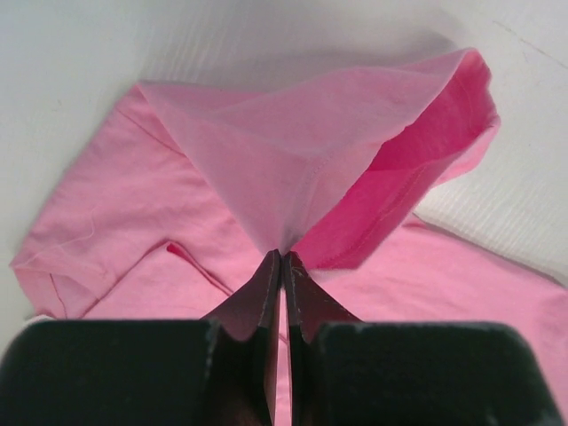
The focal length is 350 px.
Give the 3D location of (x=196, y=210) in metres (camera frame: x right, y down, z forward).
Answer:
(-0.064, -0.006, 0.246)

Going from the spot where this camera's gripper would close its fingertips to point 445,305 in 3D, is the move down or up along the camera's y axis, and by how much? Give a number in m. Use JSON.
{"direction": "down", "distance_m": 0.051}

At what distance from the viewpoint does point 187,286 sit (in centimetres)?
26.8

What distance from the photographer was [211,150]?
214 mm

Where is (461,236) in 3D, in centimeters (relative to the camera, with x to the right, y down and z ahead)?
(12.6, 1.3, 25.1)

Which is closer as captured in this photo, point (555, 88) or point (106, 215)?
point (555, 88)

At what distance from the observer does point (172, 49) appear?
20.6 centimetres

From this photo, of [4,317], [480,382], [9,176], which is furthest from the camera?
[4,317]

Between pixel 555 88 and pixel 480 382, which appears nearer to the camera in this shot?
pixel 480 382

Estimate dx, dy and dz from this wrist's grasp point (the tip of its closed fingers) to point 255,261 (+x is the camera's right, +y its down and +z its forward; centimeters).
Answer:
(-2.2, 1.5, 11.3)

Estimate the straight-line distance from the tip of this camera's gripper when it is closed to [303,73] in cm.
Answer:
12.2

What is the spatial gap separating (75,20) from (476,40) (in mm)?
234

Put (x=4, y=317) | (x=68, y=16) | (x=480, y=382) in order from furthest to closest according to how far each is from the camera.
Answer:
(x=4, y=317), (x=68, y=16), (x=480, y=382)

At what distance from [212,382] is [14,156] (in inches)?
10.77

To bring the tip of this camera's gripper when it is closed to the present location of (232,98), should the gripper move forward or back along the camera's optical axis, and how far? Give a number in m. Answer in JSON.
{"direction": "forward", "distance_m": 0.066}

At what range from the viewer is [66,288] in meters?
0.270

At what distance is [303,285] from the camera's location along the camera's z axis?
102mm

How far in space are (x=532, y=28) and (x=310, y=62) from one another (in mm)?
129

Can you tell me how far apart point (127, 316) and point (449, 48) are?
299 mm

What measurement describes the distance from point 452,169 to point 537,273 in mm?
110

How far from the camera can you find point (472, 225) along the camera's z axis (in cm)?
24.7

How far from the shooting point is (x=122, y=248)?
10.18 inches

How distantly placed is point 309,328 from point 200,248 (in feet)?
0.657

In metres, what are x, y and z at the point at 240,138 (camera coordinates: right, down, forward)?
(-0.027, -0.048, 0.208)

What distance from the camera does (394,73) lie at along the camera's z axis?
0.666 ft

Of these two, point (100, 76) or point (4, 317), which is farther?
point (4, 317)

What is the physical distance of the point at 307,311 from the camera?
3.24 inches
